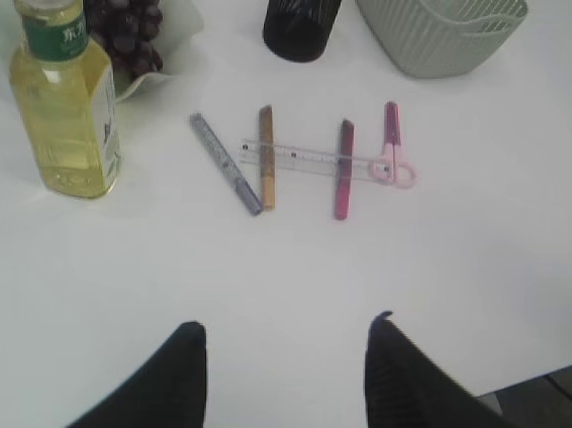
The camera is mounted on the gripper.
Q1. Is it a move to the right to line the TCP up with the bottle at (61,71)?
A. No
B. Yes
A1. A. No

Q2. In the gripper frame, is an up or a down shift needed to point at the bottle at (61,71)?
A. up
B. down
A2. A. up

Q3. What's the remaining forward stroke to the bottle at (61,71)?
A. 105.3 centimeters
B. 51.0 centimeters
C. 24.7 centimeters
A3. C. 24.7 centimeters

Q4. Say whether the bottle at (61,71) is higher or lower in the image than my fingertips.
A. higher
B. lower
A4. A. higher

